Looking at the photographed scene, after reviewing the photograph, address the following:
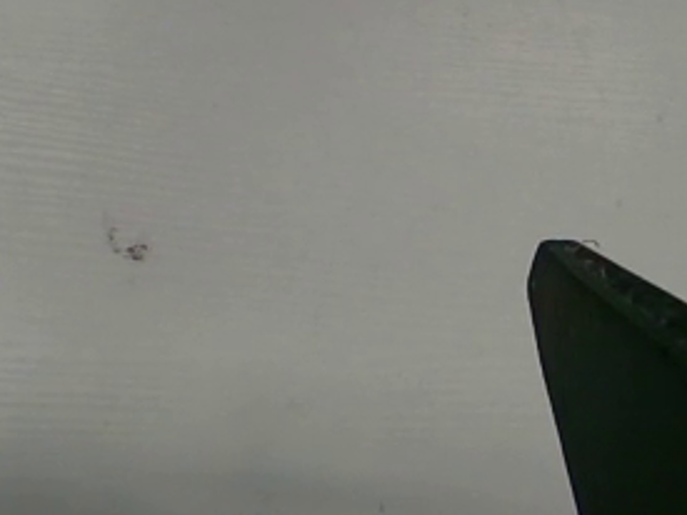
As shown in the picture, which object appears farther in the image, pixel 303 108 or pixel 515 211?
pixel 515 211

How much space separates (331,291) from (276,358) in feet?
0.109

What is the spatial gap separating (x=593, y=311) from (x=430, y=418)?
10.94 inches

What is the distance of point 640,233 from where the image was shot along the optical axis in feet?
1.333

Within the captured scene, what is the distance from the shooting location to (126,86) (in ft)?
1.150

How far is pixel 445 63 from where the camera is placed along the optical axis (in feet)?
1.234

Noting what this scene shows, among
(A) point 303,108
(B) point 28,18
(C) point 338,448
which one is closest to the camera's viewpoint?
(B) point 28,18

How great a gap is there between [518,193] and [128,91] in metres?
0.157

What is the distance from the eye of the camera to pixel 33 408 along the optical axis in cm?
36.3

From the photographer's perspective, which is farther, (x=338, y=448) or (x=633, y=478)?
(x=338, y=448)

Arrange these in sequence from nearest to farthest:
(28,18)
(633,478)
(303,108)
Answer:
(633,478) → (28,18) → (303,108)

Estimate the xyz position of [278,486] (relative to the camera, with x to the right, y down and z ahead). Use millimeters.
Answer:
(-26, 87, 389)

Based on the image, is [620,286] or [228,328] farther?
[228,328]

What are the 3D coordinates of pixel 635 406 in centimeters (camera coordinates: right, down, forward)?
(3.2, 1.6, 11.3)

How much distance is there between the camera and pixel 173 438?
376 millimetres

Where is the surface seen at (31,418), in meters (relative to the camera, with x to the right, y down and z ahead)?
(-0.116, 0.059, 0.363)

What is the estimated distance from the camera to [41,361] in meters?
0.360

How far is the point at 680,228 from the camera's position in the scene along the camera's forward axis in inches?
16.14

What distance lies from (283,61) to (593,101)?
126 mm

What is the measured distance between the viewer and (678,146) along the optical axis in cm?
40.4

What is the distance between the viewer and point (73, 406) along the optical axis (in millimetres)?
366

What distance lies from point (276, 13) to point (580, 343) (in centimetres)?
25.5

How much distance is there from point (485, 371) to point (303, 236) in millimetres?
93
